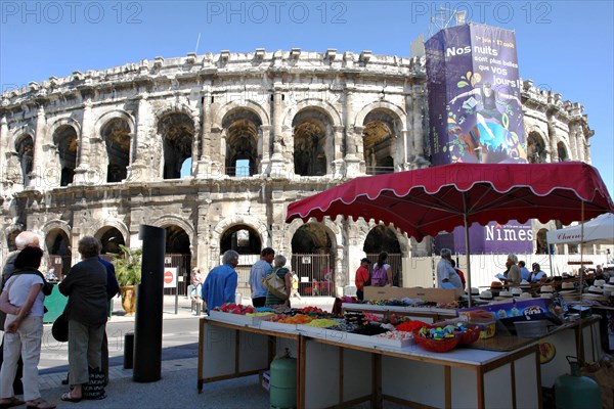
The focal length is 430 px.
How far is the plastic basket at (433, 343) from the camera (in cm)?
330.7
